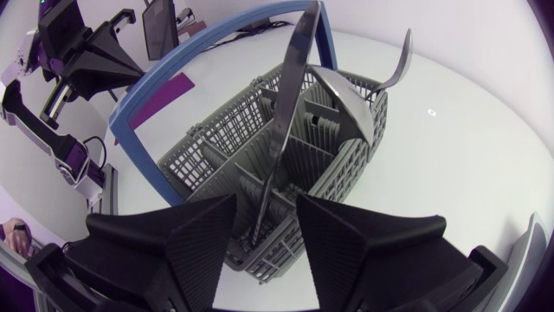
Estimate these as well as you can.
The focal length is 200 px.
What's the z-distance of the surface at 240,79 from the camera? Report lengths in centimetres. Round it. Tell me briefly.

Roughly 53 centimeters from the viewpoint.

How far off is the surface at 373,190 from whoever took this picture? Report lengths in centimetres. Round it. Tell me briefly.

Its depth is about 23 centimeters.

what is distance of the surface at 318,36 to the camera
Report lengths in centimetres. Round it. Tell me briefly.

The surface at 318,36 sits about 19 centimeters away.

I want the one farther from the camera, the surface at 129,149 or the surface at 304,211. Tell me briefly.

The surface at 304,211 is the more distant one.

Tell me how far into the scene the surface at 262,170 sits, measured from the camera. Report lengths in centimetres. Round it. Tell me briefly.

20 centimeters from the camera.

